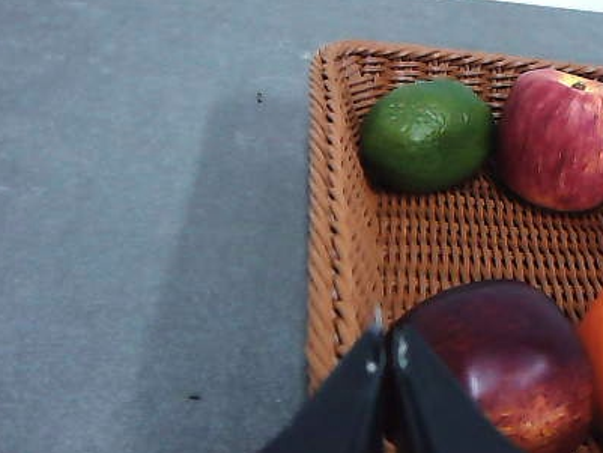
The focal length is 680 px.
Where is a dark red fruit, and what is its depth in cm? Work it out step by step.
Pixel: (503, 366)
Opposite edges: (453, 287), (587, 433)
Size in the image = sqrt((587 - 453)^2 + (433 - 287)^2) = 198 px
Actual size ≈ 5.9 cm
Distance from the camera = focal length * actual size / size in the image = 680 * 5.9 / 198 = 20.3 cm
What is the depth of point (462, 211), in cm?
36.1
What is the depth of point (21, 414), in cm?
23.6
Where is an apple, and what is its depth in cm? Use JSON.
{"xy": [566, 137], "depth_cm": 33.4}
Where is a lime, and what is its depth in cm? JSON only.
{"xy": [426, 134], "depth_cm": 33.6}
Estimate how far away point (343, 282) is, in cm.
21.8
